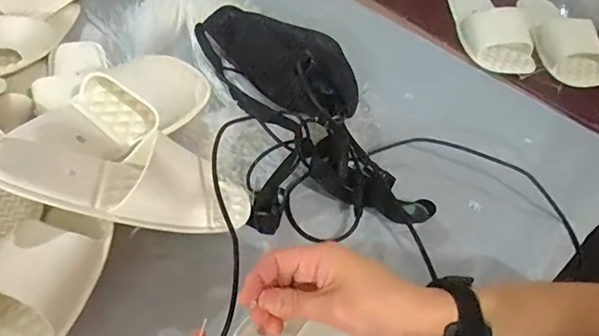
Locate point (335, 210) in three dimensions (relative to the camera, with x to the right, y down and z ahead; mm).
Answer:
(43, 51, 553)

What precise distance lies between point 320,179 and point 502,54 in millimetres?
419

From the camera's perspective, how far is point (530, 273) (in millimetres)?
571

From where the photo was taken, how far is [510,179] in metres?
0.572

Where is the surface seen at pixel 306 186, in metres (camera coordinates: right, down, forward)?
(0.009, 0.023, 0.562)

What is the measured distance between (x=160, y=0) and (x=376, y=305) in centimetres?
68.5

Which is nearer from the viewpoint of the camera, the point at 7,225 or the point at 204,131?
the point at 7,225

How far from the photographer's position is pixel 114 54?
2.297ft

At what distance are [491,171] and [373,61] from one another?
31.2cm

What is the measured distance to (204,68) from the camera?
2.231 ft

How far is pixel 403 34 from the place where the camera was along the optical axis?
815 mm

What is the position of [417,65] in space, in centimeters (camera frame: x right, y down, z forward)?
(19.6, -17.0, 77.3)

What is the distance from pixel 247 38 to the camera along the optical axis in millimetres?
692

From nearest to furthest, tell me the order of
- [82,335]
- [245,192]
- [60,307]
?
[60,307]
[82,335]
[245,192]

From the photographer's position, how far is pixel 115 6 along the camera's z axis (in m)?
0.782

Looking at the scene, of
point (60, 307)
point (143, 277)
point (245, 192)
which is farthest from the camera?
point (245, 192)

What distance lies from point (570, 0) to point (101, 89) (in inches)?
34.01

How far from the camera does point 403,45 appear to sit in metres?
0.804

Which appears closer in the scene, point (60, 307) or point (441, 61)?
point (60, 307)

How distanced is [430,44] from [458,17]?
124 millimetres

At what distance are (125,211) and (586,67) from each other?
748 millimetres

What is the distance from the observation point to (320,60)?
60.8 cm

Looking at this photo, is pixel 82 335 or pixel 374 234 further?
pixel 374 234
